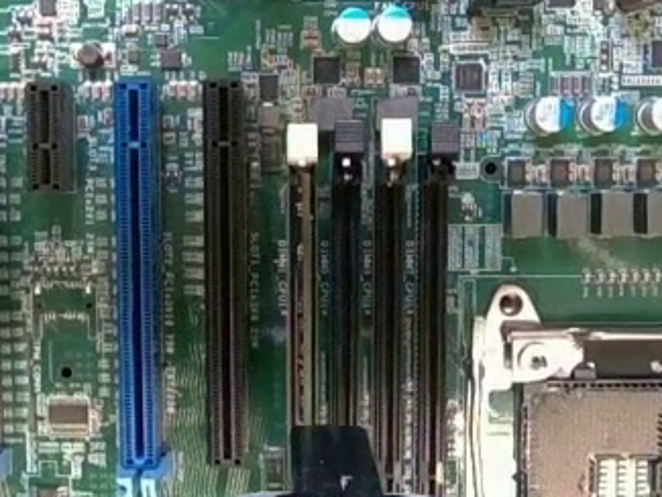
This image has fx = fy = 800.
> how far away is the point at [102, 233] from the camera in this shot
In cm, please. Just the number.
19
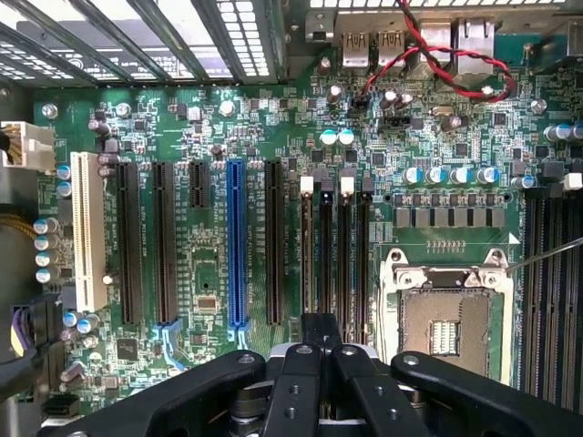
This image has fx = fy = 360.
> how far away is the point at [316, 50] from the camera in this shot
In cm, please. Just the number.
19
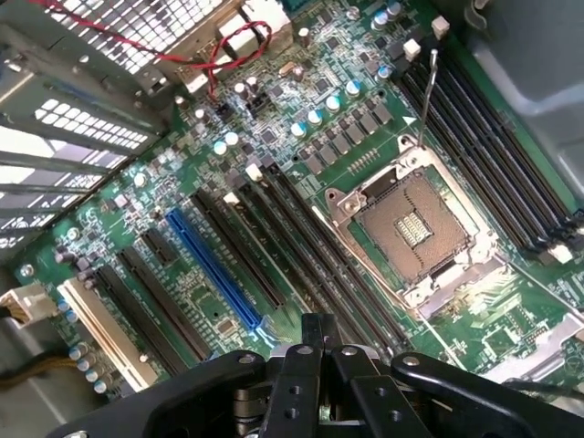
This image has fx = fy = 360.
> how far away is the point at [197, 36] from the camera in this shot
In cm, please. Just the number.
20
